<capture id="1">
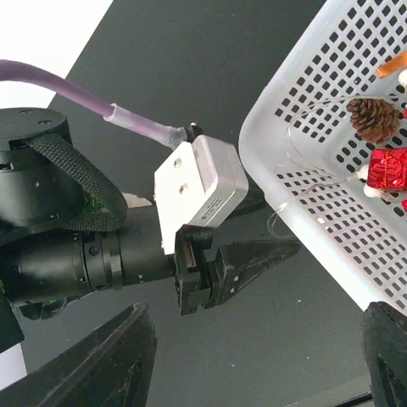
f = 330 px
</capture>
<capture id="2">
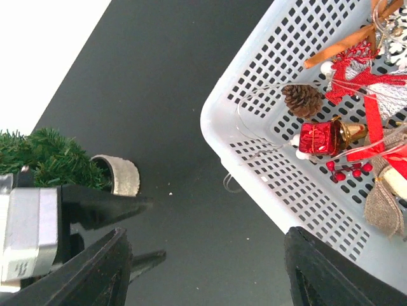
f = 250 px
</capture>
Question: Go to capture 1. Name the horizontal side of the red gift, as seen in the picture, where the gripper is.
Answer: left

